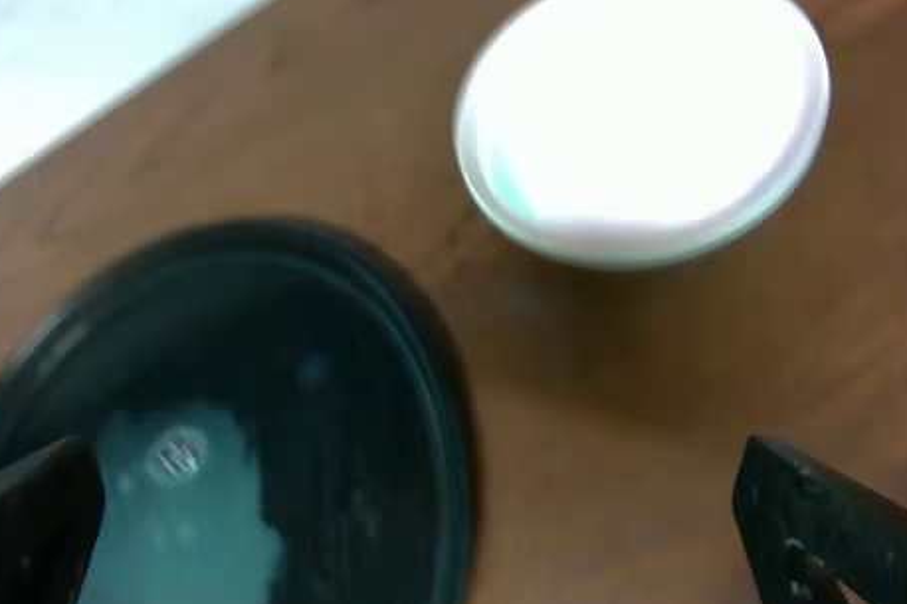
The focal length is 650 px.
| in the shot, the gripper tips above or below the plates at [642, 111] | below |
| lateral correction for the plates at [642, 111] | right |
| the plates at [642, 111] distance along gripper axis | 28.0 cm |
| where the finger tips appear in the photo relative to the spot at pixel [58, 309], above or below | below |
